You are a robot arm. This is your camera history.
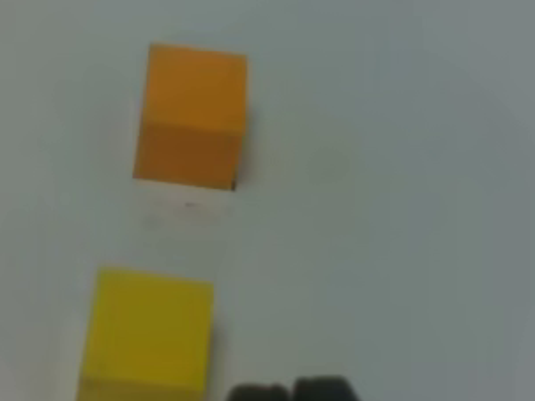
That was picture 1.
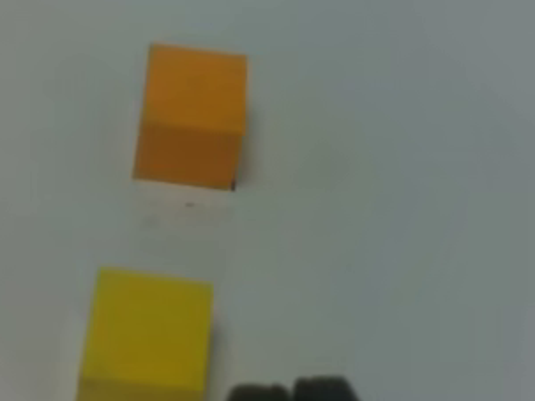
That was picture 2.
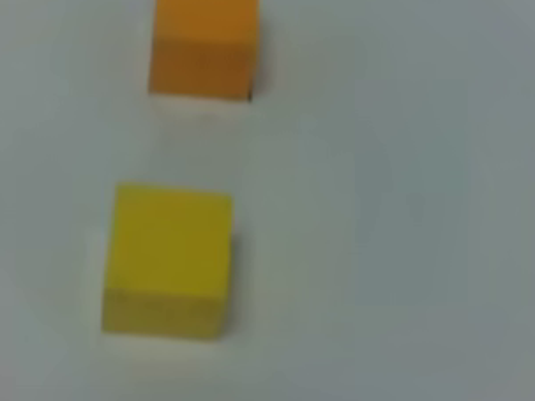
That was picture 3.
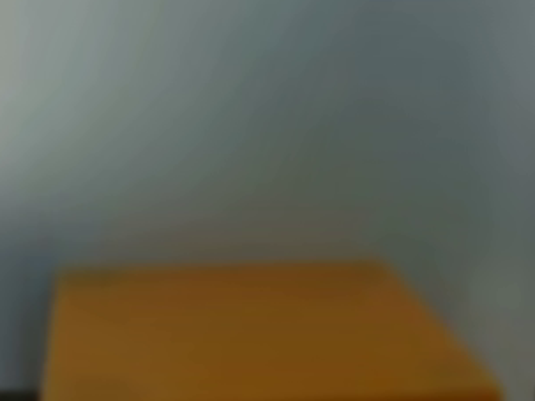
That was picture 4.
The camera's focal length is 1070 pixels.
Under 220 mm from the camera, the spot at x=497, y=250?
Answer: Yes.
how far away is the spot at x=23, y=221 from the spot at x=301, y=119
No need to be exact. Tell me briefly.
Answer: approx 36 mm
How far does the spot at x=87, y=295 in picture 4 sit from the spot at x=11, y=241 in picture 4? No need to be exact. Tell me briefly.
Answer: Estimated: 13 mm.
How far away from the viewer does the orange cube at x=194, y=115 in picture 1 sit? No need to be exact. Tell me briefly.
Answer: 416 mm or so.
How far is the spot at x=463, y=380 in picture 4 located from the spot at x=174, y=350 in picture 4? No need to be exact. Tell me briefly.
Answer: Best guess: 28 mm.
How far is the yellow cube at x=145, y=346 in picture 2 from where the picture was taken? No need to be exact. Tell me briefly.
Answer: Looks like 359 mm.
